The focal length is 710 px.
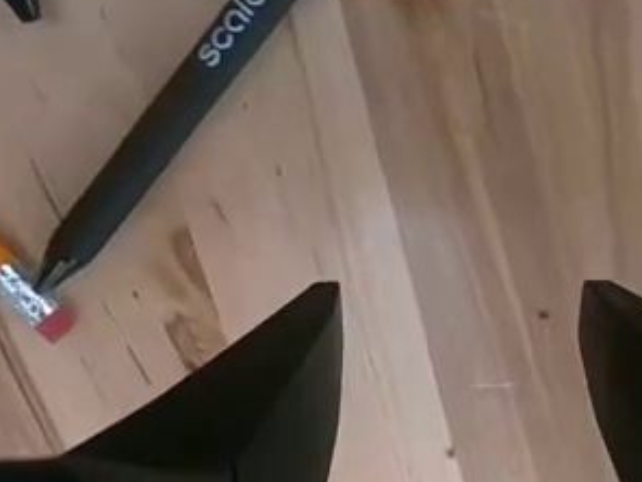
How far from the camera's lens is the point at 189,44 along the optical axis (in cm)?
14.1

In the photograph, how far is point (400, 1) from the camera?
13.2 centimetres

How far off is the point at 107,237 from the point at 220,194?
2.5 cm

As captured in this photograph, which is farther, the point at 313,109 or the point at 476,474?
the point at 476,474

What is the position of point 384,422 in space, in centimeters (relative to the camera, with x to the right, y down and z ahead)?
(1.5, 4.2, 16.6)

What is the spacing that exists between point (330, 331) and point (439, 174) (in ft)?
0.201

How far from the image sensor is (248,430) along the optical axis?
0.065 metres

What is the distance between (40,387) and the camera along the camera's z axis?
17.3 centimetres

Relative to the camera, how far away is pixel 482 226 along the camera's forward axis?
14.6 cm

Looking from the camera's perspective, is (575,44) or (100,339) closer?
(575,44)

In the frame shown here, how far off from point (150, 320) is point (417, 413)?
64 millimetres

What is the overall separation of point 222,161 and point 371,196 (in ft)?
0.104

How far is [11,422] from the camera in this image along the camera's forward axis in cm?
17.7

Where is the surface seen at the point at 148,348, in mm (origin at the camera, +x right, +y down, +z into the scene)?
(-38, 24, 166)

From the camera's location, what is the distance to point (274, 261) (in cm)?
15.5

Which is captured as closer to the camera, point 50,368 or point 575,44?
point 575,44

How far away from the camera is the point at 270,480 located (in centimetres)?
7.0

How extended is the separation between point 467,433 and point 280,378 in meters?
0.102

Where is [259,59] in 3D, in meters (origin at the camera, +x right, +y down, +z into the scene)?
(-0.012, -0.036, 0.140)

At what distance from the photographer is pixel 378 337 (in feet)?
0.520

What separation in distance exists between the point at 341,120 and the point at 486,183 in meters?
0.033
